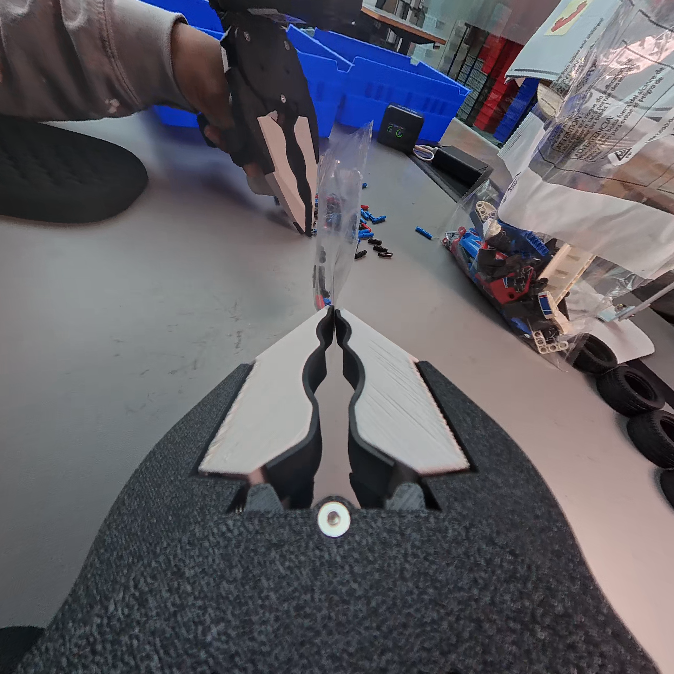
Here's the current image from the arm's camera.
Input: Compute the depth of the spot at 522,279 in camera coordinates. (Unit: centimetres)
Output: 26.2 centimetres
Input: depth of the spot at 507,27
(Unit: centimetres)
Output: 350.4 centimetres
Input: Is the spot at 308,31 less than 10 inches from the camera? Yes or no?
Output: no
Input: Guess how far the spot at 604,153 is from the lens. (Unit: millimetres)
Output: 190 millimetres
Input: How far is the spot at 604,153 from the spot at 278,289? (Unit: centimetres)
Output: 25.1 centimetres
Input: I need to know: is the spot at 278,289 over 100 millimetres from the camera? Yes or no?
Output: yes
